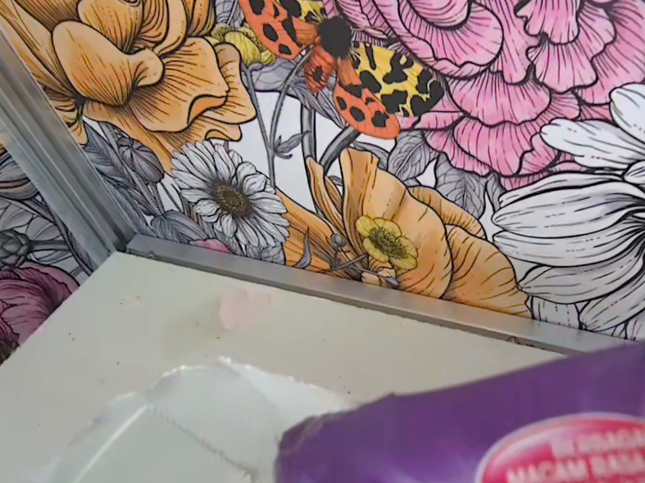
please estimate depth for pixel [190, 232]
(Unit: cm) Say it as you would aloud. sixty-seven centimetres
What's the z-distance of pixel [579, 73] from the camera, in cm? Say it as you would aloud. thirty-two centimetres
I need to know which of pixel [100, 258] and pixel [601, 378] is farther from the camera. pixel [100, 258]
Checking: how far is pixel [254, 182] from my camera right now, in cm? Say it as you would aloud. fifty-six centimetres
What's the depth of pixel [57, 277] in this frame, in cm? Say it as you would aloud. seventy centimetres
Estimate the true distance between pixel [57, 277] and pixel [254, 182]. (Unit: cm) Say it as you would aloud. twenty-eight centimetres
